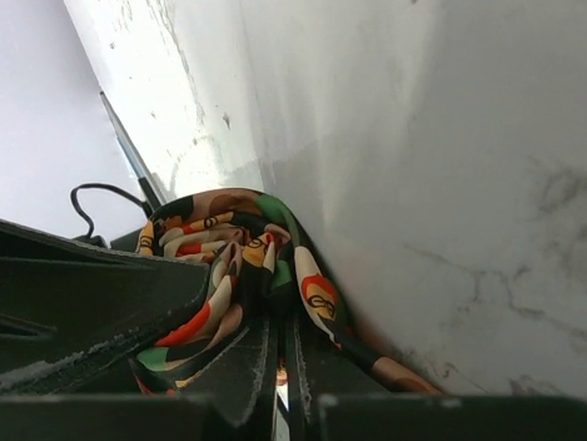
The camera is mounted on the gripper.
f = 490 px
How much distance separates the camera from the surface at x=90, y=343?
Answer:
9.9 cm
Depth reading at the surface at x=64, y=268?
Answer:
11.9 cm
is the surface at x=386, y=124 closer than 3 cm to the camera
Answer:
No
Tell me if the surface at x=434, y=321 is nearer to the camera than 6 cm.
Answer:
No
how far is it the surface at x=433, y=394 to the surface at x=352, y=134
Answer:
5.1 cm
